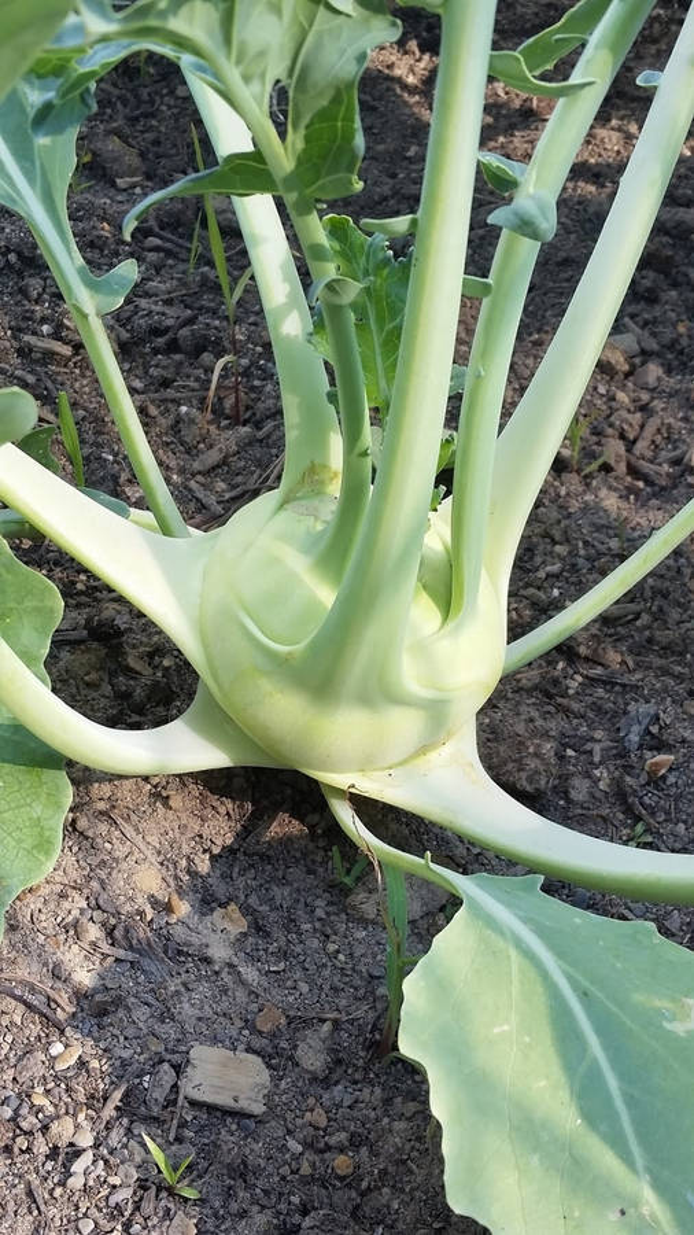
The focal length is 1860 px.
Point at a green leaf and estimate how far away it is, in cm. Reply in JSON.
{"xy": [371, 303], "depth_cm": 54.5}
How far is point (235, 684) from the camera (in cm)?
57.5
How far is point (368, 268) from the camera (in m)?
0.538
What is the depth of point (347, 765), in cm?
58.1
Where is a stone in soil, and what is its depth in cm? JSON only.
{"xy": [226, 1079], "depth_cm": 54.9}
